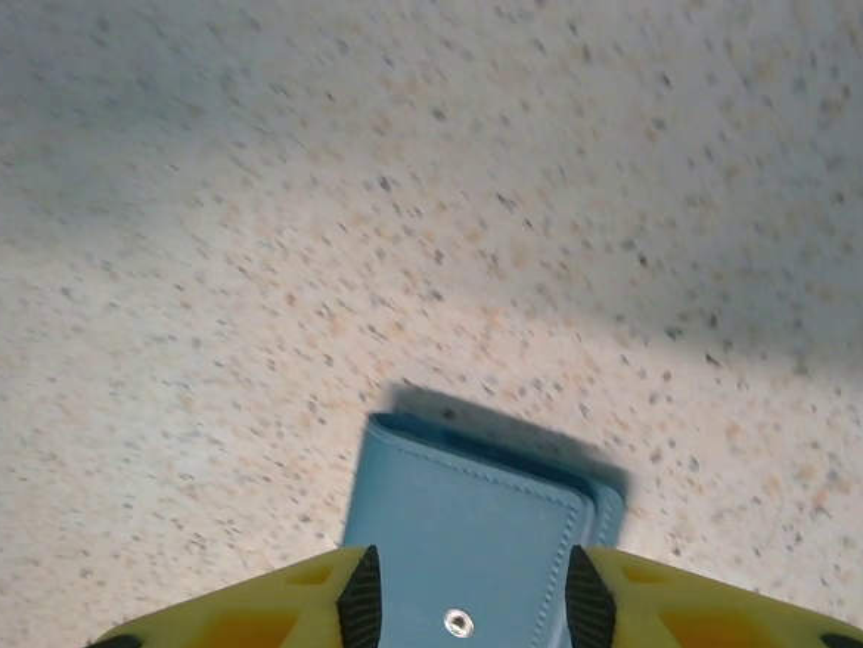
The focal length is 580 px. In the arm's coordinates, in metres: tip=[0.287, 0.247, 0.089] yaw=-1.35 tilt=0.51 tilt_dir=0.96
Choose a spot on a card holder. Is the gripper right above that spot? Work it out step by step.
Card holder: pixel (463, 554)
Spot straight below the gripper: (571, 455)
Error right in the picture ≈ -0.028 m
Error up in the picture ≈ -0.029 m
Picture right, in the arm's axes = (cos(yaw), sin(yaw)) = (cos(-1.35), sin(-1.35)) = (0.219, -0.976)
Picture up, in the arm's axes = (-sin(yaw), cos(yaw)) = (0.976, 0.219)
Move = error right · picture right + error up · picture up = -0.028 · (0.219, -0.976) + (-0.029) · (0.976, 0.219) = (-0.034, 0.021) m
Goal = tip + move = (0.287, 0.247) + (-0.034, 0.021) = (0.253, 0.268) m
Distance to move = √((-0.034)² + 0.021²) = 0.040 m
Lined up (within 0.02 m)? 0.040 ≥ 0.02, so no
